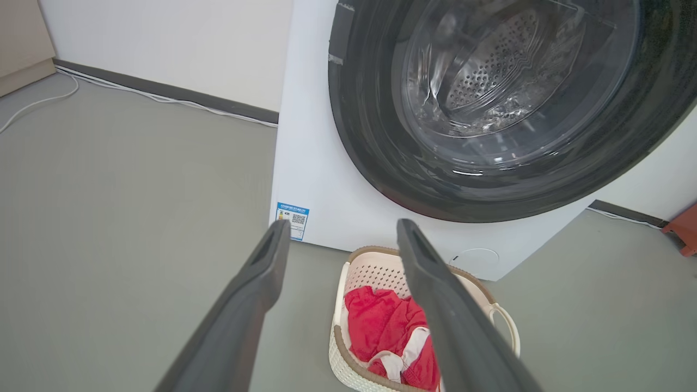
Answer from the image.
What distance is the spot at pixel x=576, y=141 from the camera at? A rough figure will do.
~39 centimeters
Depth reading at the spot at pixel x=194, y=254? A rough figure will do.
~57 centimeters
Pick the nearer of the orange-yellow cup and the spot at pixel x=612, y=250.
This image doesn't seem to have an orange-yellow cup in it.
